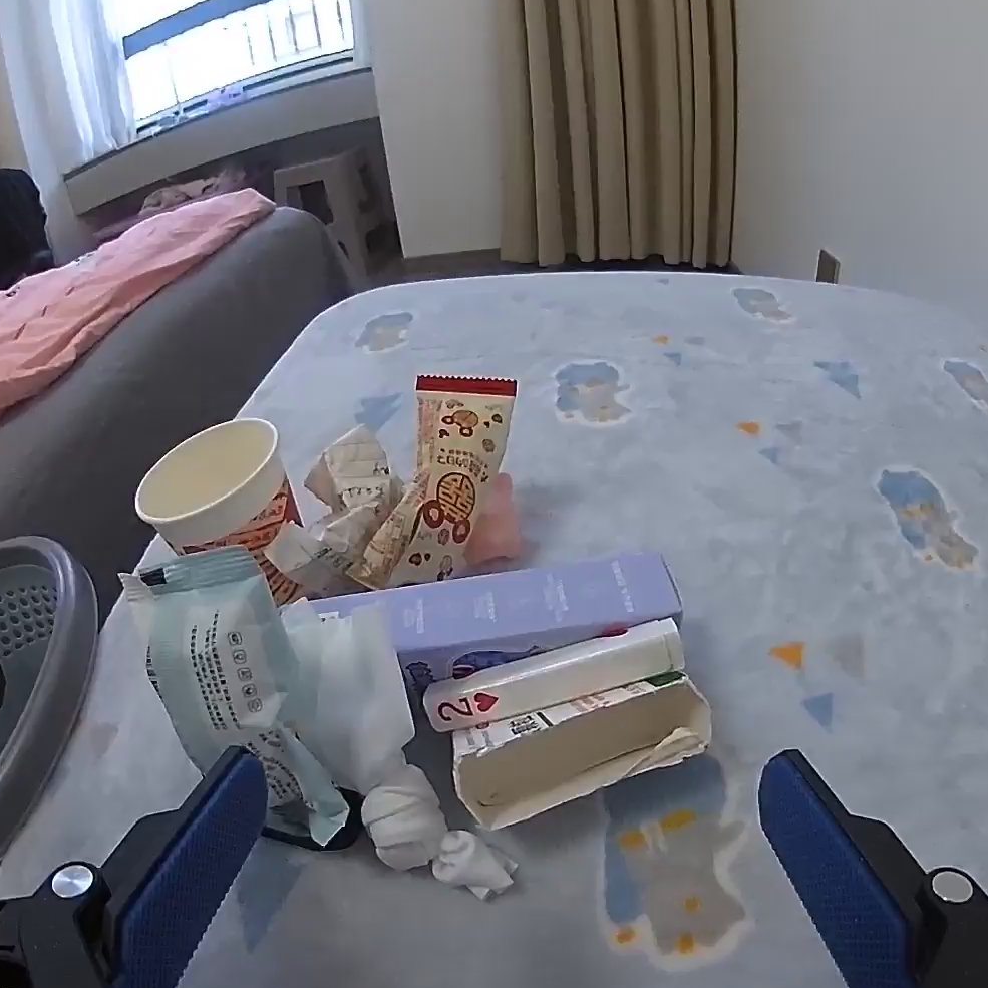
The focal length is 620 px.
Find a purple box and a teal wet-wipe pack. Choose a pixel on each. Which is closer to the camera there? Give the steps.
Purple box: pixel (460, 627), depth ≈ 21.7 cm
Teal wet-wipe pack: pixel (221, 663), depth ≈ 15.6 cm
Comparison: 15.6 < 21.7
Answer: teal wet-wipe pack
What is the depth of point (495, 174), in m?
1.614
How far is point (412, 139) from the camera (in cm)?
153.9
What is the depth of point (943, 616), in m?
0.250
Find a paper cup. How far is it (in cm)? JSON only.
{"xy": [249, 496], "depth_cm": 22.9}
